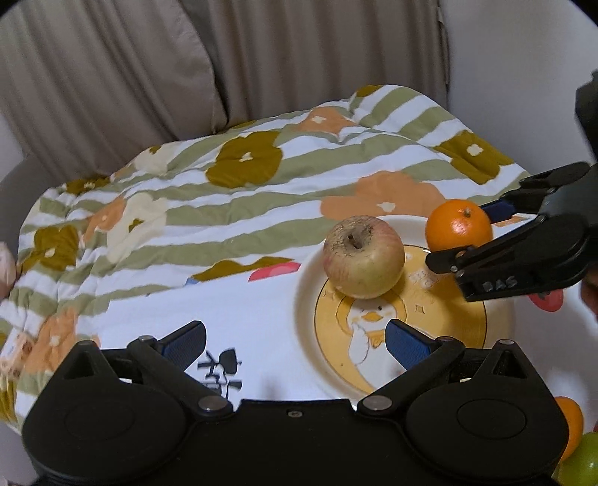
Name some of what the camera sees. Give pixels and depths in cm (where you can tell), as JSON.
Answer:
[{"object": "yellowish-red apple", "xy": [363, 257], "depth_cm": 21.4}, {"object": "striped floral quilt", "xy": [261, 179], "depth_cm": 75.8}, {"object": "green fruit", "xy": [583, 464]}]

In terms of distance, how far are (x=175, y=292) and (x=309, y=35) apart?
1121mm

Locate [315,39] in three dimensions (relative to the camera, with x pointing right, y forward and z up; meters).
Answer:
(0.084, 0.882, 0.908)

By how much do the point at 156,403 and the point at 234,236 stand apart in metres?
0.611

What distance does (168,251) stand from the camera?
0.659 meters

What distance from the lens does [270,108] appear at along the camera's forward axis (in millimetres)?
1096

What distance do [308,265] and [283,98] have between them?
1085 millimetres

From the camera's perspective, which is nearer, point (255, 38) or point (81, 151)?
point (255, 38)

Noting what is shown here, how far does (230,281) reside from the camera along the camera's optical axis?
1.053ft

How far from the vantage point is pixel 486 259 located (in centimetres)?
13.1

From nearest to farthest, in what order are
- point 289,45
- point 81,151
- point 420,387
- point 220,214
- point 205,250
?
point 420,387, point 205,250, point 220,214, point 289,45, point 81,151

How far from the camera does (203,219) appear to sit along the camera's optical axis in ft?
2.304

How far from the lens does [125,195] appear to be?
2.839ft

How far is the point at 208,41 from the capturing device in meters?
0.783

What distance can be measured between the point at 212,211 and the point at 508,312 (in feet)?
2.265

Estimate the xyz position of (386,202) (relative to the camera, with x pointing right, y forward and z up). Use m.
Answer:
(0.207, 0.596, 0.129)

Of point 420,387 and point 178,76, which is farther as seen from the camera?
point 178,76

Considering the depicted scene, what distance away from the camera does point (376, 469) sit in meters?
0.041
